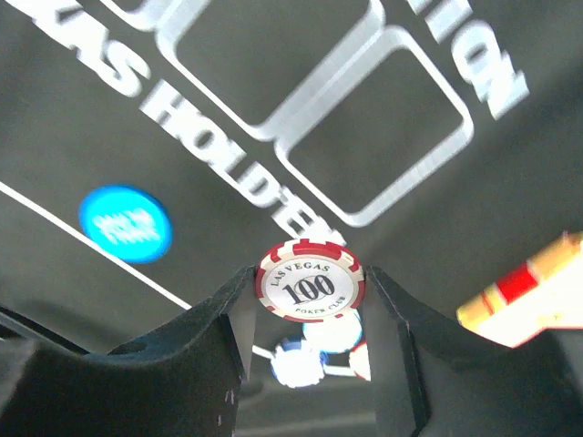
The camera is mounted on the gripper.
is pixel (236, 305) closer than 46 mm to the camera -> No.
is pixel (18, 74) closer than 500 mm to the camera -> Yes.
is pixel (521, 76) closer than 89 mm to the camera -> No.
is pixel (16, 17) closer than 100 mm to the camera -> No.
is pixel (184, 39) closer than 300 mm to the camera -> Yes.
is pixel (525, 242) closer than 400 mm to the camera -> Yes.
